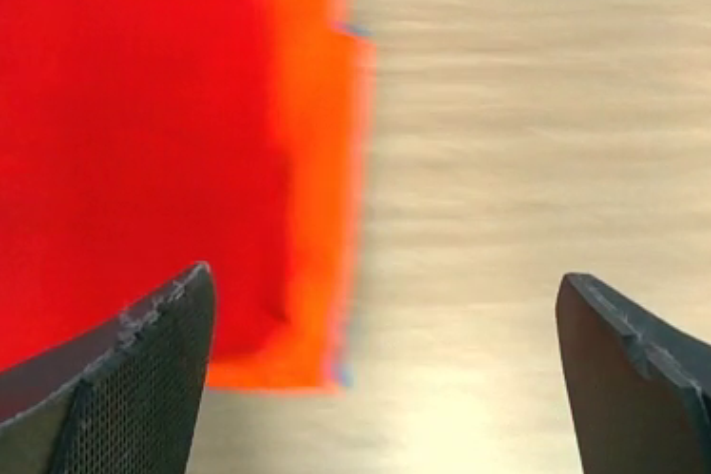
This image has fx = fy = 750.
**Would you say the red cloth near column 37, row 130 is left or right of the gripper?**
left

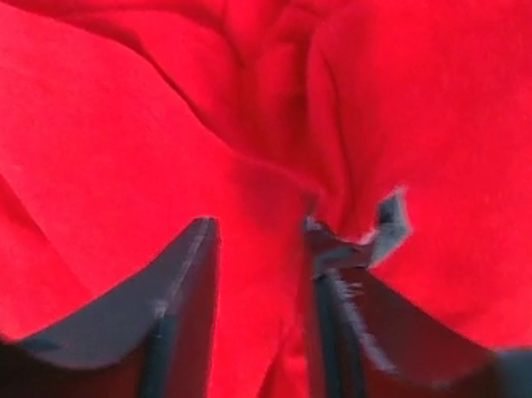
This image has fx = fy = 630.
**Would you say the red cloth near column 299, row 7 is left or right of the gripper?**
right

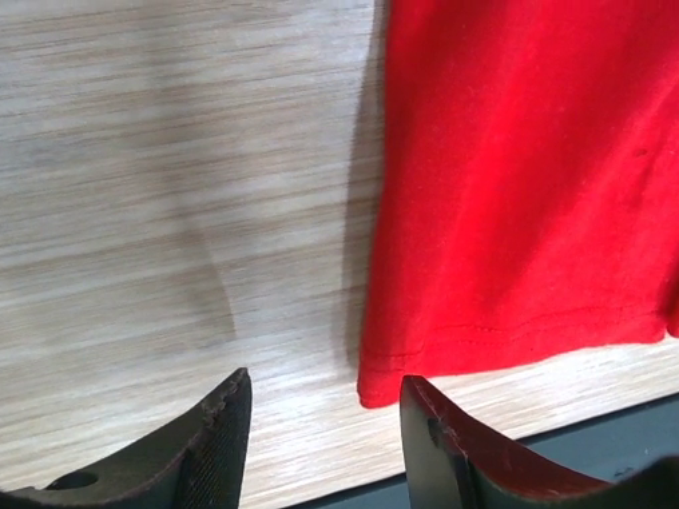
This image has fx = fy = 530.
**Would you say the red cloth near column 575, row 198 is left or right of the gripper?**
right

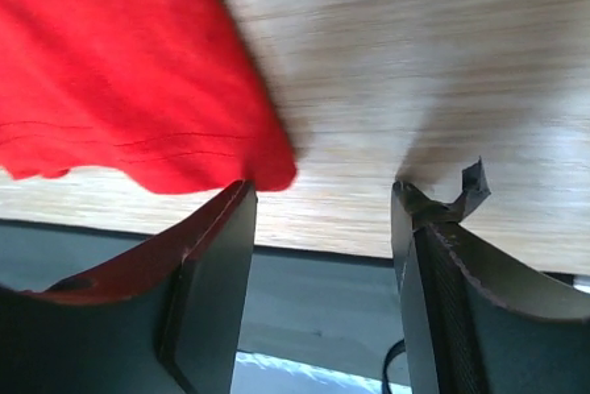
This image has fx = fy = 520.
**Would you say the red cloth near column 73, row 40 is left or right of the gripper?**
left

